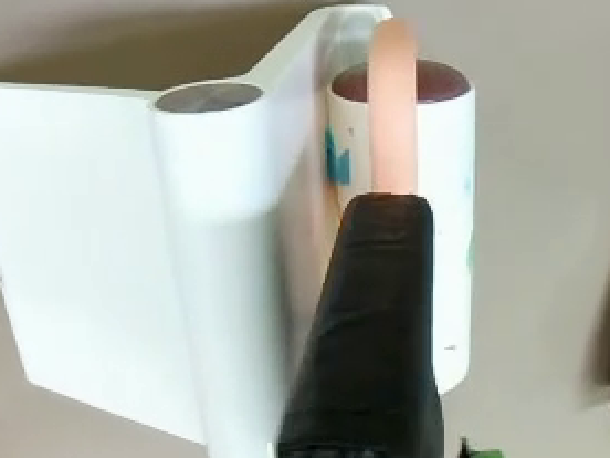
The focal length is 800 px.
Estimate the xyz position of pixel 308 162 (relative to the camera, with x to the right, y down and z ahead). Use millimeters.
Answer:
(1, -16, 196)

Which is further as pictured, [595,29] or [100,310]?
[595,29]

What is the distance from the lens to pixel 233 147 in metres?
0.159

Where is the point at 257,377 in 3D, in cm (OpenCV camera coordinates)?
(-1.1, 3.4, 18.3)

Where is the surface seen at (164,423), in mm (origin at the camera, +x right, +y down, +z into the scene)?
(-41, 56, 225)

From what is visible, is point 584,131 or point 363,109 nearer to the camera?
point 363,109

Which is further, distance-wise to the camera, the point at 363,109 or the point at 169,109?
the point at 363,109

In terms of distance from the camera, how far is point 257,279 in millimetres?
174

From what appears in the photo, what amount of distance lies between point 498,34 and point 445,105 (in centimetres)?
9.4

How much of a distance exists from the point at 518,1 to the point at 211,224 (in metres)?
0.174

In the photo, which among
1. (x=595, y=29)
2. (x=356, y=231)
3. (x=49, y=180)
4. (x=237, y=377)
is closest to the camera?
(x=356, y=231)

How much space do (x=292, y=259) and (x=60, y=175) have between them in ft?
0.229

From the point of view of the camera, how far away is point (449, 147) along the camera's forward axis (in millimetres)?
214

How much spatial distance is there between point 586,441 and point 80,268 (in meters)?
0.298

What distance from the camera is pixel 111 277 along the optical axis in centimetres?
21.1

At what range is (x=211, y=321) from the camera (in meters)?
0.177

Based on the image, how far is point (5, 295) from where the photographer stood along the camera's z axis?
245 millimetres

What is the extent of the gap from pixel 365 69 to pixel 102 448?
0.167 meters

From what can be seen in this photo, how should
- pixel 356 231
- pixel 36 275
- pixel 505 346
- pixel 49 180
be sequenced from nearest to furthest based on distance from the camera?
pixel 356 231
pixel 49 180
pixel 36 275
pixel 505 346

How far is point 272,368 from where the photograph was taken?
0.604 feet

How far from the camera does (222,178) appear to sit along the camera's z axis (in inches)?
6.38

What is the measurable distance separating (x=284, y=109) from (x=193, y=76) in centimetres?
8.0

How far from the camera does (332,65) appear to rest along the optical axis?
230mm
